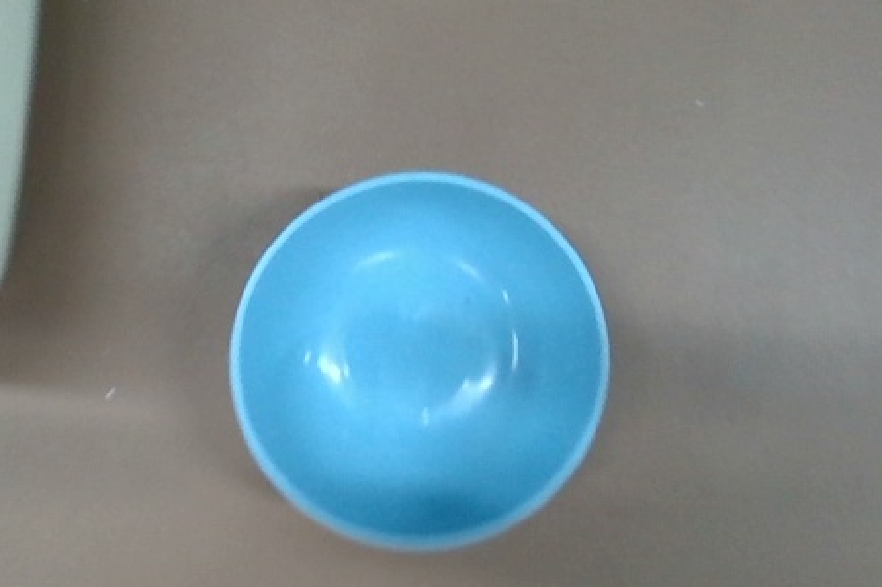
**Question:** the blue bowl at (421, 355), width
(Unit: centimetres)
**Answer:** 13.7 centimetres

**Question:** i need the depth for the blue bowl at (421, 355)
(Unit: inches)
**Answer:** 12.2 inches

